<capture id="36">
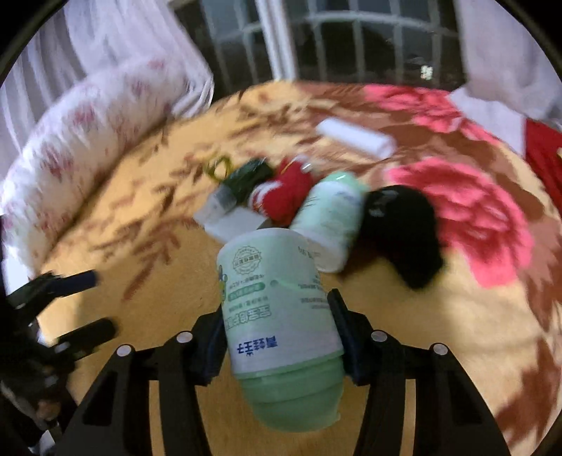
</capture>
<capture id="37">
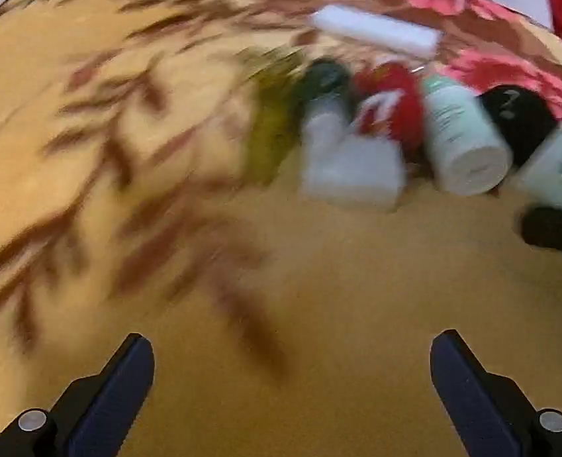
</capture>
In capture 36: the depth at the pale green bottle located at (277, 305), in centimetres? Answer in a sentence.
The distance from the camera to the pale green bottle located at (277, 305) is 7.2cm.
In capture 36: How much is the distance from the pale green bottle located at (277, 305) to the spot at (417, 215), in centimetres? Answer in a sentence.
As the crow flies, the pale green bottle located at (277, 305) to the spot at (417, 215) is 11.3cm.
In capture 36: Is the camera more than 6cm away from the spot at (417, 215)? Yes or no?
yes
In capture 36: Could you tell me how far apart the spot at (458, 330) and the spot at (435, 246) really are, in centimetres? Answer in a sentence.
The spot at (458, 330) and the spot at (435, 246) sit about 6.5cm from each other.
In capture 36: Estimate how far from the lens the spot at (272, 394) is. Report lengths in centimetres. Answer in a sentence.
Looking through the camera, the spot at (272, 394) is about 6.2cm away.
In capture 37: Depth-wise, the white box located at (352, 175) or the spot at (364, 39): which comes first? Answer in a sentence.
Between the white box located at (352, 175) and the spot at (364, 39), the one that comes first in depth is the white box located at (352, 175).
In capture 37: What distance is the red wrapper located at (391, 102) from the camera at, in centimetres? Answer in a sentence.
The distance from the camera to the red wrapper located at (391, 102) is 22.3cm.
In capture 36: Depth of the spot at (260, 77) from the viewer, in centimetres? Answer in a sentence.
The camera sees the spot at (260, 77) at a depth of 53.0cm.
